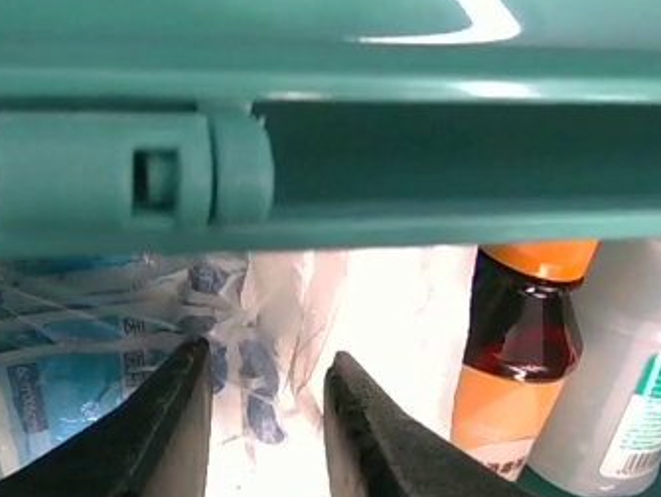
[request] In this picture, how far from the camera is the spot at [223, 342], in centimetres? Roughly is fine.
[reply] 15
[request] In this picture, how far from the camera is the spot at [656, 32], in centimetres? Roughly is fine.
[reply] 7
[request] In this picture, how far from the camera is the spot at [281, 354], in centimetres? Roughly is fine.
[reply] 15
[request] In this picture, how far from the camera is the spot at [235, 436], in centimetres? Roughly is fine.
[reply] 16
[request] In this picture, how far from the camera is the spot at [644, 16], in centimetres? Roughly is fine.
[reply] 7
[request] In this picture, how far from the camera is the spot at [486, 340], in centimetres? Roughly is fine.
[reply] 19
